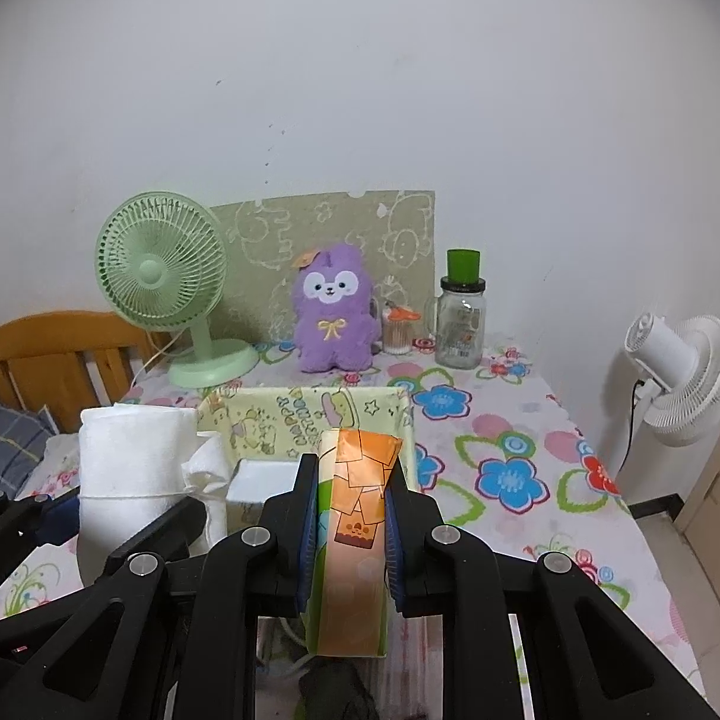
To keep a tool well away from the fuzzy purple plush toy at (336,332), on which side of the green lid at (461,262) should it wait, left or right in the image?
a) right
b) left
a)
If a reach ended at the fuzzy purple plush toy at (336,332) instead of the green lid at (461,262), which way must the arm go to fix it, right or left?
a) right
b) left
a)
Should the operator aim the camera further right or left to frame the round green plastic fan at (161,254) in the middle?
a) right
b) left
b)
